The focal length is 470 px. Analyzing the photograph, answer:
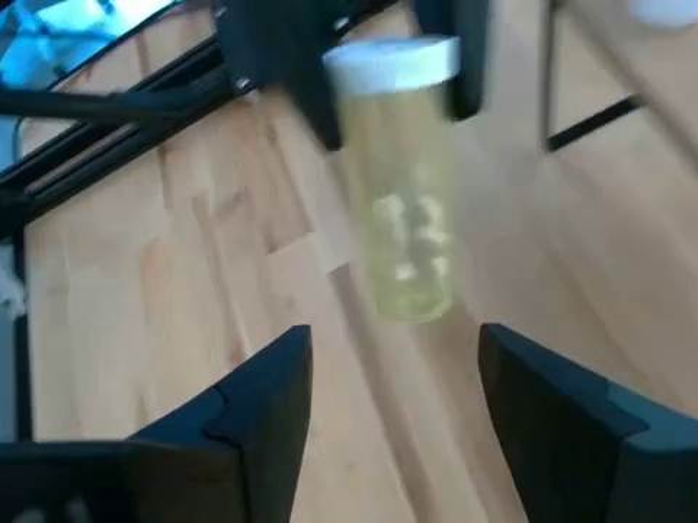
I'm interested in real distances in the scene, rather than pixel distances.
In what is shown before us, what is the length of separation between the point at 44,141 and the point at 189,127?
209mm

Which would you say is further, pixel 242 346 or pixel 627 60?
pixel 242 346

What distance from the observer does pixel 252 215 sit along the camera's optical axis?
421 mm

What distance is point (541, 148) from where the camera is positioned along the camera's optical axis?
1.135 ft

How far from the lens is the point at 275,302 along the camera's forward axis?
1.263 ft

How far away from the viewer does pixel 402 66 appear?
8.2 cm

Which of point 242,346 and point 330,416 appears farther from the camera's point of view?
point 242,346

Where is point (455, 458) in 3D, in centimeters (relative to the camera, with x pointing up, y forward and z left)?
(-12.8, 30.2, -6.9)

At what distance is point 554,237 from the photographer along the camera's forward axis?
0.32 metres

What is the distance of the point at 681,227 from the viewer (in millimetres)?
297

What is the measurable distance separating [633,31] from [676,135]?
0.05 m

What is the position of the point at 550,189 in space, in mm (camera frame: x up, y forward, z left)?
(52, 334, -145)

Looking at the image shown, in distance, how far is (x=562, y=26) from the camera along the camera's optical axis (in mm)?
373

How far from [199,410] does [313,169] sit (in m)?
0.36

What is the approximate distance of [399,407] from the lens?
1.064 ft

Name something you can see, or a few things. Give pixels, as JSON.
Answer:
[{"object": "white cap", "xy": [393, 64]}]

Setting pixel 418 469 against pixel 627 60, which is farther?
pixel 418 469

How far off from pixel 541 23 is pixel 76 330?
50.0 centimetres
